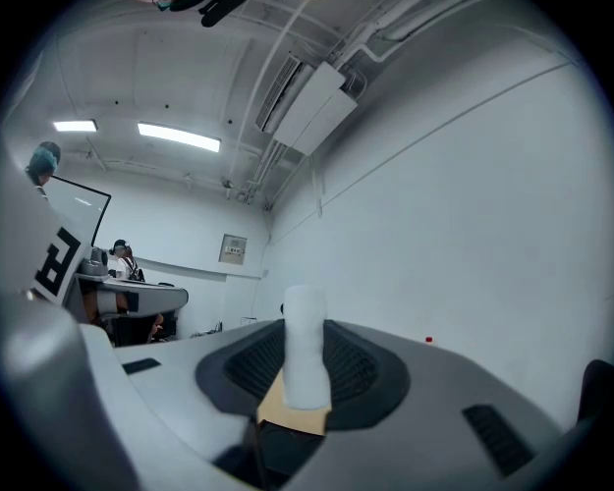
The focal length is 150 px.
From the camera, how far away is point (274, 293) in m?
2.27

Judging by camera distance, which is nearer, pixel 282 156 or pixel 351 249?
pixel 351 249

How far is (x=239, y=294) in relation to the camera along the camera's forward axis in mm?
2635

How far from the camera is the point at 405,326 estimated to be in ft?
2.21

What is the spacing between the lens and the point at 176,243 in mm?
2184

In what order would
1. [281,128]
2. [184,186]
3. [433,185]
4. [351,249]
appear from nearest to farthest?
[433,185], [351,249], [281,128], [184,186]

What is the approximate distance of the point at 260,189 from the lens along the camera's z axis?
2.86 meters

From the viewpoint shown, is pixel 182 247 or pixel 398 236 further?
pixel 182 247

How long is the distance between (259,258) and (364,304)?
246.5cm

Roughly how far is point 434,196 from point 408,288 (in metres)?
0.55

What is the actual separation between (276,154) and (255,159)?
475 millimetres

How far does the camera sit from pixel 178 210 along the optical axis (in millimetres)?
2294

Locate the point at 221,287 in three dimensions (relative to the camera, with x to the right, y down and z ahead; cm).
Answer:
(-160.1, 78.0, 250.0)

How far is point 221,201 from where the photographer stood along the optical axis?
9.175 ft

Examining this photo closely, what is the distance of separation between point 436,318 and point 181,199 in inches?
150.49

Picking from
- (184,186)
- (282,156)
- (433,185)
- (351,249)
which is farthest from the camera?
(184,186)

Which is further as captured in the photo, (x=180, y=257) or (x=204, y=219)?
(x=204, y=219)

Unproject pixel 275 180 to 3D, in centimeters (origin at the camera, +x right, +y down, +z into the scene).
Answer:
(-61.4, -128.1, 274.0)

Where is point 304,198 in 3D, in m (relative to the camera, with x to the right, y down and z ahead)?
(-0.043, -0.683, 2.115)

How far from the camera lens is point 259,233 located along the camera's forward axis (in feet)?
10.19

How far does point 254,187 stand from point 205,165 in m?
1.05

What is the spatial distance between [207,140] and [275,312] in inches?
100.05

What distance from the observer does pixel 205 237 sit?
2500mm
